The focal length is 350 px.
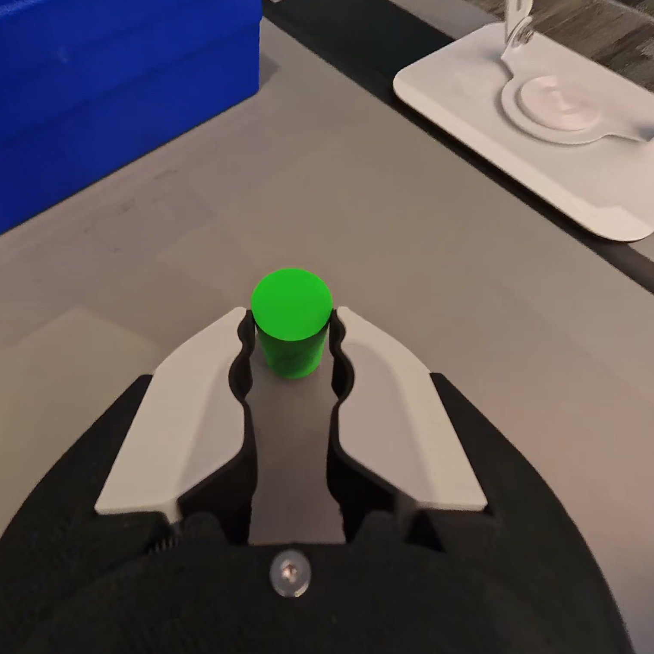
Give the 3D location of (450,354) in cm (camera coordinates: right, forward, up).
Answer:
(6.9, 20.6, -1.6)

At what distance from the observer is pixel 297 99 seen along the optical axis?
29.2 cm

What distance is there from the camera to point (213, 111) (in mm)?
270

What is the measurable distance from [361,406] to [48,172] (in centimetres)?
25.2

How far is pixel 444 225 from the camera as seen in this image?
24.6 cm

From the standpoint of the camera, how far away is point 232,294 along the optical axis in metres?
0.21

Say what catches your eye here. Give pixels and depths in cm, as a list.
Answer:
- upright green cylinder (289, 342): 12.7 cm
- black strip (352, 19): 34.9 cm
- grey table (83, 342): 18.7 cm
- bin (61, 96): 18.3 cm

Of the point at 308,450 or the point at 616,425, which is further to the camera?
the point at 616,425

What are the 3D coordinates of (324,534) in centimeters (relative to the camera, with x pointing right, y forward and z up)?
(-0.2, 16.1, -9.7)

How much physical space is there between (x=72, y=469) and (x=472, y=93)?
14.45 inches

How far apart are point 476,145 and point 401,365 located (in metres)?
0.25

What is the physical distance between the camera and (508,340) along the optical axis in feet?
0.70

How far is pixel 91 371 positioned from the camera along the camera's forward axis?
0.594 feet

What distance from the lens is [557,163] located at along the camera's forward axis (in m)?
0.27

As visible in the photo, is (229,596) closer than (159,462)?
Yes

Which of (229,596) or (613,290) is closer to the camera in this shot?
(229,596)

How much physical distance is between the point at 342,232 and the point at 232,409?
179mm

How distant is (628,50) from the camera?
1.75 metres
